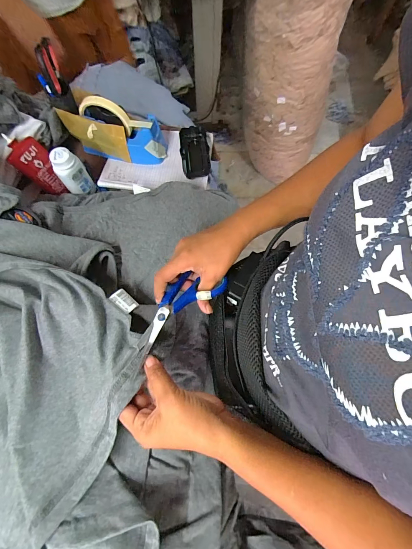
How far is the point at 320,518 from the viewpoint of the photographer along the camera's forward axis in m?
0.239

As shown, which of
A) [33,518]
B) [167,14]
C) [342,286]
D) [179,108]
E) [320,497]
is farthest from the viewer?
[167,14]

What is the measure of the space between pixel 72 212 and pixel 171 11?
5.176ft

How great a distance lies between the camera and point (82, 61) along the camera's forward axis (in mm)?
883

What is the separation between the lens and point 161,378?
29.0cm

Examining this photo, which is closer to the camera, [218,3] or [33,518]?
[33,518]

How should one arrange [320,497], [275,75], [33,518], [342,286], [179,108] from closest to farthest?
1. [342,286]
2. [320,497]
3. [33,518]
4. [179,108]
5. [275,75]

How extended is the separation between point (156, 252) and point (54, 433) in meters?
0.261

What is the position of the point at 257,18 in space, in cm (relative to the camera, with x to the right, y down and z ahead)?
(18.0, -89.3, 96.6)

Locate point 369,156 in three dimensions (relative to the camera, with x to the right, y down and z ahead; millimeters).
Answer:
(117, -85, 198)

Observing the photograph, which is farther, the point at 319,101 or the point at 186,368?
the point at 319,101

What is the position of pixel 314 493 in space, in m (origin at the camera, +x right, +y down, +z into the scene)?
(0.096, 0.194, 0.246)

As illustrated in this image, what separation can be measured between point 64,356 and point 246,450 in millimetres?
245

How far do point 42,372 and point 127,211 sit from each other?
259mm

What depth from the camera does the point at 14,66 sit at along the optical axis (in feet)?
2.882

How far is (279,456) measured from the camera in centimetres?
26.1

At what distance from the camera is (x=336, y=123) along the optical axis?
1.650 m

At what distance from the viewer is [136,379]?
304mm

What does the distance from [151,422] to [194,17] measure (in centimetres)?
150.7

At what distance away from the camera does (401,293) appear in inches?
5.98

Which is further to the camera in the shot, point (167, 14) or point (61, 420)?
point (167, 14)

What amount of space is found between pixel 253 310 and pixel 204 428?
0.126 metres

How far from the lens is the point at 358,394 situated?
16.2 centimetres
